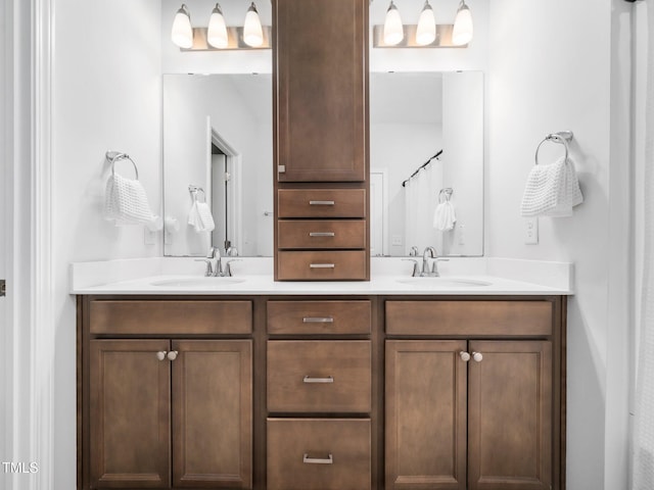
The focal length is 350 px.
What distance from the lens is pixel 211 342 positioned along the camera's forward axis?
131 cm

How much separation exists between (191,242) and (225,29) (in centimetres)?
123

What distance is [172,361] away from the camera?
1.32 meters

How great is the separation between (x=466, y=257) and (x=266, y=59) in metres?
1.61

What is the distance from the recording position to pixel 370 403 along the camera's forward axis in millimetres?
1299

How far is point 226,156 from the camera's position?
78.0 inches

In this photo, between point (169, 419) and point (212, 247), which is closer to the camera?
point (169, 419)

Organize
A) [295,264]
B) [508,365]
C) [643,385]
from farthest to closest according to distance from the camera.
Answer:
[295,264]
[508,365]
[643,385]

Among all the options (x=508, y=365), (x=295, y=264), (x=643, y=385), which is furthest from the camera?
(x=295, y=264)

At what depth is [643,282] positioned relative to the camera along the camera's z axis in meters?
1.06

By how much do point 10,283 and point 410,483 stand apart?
161 cm

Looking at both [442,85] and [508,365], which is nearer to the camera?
[508,365]

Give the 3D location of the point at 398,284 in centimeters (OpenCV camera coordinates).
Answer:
(32, 17, 154)

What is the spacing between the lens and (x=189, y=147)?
6.53 ft

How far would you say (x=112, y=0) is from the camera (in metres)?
1.59

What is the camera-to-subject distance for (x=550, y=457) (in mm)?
1297

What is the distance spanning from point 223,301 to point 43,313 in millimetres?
625

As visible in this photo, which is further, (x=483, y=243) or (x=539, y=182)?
(x=483, y=243)

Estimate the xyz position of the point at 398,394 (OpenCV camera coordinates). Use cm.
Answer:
(27, 56, 130)

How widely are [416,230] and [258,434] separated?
1.28 metres

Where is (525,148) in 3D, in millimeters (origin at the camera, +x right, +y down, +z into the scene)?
(918, -446, 1595)

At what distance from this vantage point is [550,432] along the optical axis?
130 centimetres

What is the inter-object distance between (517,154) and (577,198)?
0.51m
